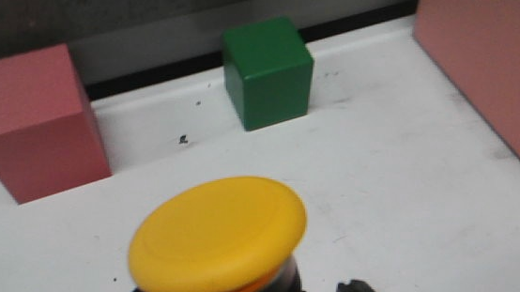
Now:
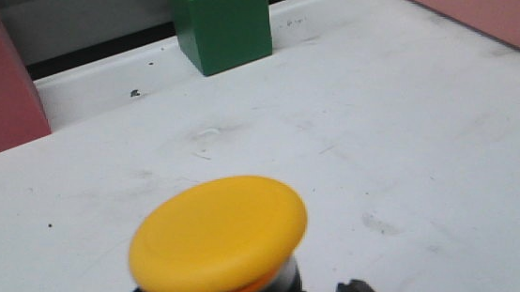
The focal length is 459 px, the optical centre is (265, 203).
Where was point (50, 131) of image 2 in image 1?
[110, 174]
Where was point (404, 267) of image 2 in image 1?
out of view
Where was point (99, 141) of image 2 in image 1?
[153, 192]
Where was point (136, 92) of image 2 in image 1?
[184, 138]
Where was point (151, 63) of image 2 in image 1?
[199, 102]
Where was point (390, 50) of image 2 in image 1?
[409, 130]
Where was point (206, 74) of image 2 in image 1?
[246, 129]
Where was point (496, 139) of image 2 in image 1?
[474, 255]
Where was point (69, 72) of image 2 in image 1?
[125, 101]
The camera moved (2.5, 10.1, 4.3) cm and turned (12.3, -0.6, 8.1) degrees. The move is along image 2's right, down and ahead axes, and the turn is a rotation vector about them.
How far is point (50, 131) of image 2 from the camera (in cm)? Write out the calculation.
In image 1: (110, 174)
Lens distortion: small
With the camera's turn undone = (110, 174) rotated by (-12.3, 0.6, -8.1) degrees = (118, 295)
Disparity in y = 295 - 131 = 164 px
Pixels from centre = 295 - 203 = 92 px
Depth = (focal length * move down - pixels from centre * move ahead) / disparity = (459 * 10.1 - 92 * 4.3) / 164 = (4635.9 - 395.6) / 164 = 4240.3 / 164 = 25.9 cm
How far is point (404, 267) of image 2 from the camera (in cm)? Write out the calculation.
In image 1: out of view, so can't triangulate
Estimated depth: about 17.5 cm
